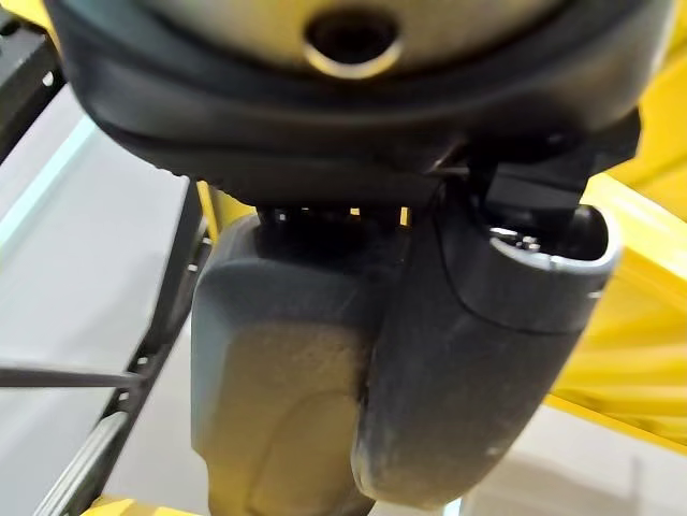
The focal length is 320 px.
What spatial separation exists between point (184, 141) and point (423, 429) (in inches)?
3.20

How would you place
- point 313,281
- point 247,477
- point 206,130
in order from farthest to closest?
point 247,477 > point 313,281 > point 206,130

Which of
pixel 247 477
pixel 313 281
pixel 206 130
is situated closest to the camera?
pixel 206 130

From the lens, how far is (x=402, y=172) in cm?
6.7

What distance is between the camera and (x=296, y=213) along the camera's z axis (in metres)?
0.085

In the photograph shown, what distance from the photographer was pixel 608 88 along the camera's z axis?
50mm

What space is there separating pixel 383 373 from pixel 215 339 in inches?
1.84

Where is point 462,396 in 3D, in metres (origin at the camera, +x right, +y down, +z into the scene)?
(0.023, 0.029, 0.074)

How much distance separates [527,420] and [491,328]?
1.17 inches

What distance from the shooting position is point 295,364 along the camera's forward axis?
0.088 m

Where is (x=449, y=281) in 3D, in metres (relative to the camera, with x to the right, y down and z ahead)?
(0.018, 0.002, 0.067)

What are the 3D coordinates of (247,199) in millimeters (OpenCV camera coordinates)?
(-26, -16, 75)

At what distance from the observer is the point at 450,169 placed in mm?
68

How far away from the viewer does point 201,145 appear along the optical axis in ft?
0.194

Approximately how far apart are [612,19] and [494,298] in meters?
0.046

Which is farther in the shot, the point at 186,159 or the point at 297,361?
the point at 297,361

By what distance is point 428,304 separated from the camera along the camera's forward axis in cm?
7.0

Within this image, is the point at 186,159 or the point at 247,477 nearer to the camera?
the point at 186,159

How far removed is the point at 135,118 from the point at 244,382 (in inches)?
2.64

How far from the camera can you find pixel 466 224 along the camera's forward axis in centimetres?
6.5

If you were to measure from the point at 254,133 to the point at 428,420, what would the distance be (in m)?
0.073

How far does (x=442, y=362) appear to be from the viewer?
7.0cm

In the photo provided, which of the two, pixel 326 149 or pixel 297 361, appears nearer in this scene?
pixel 326 149
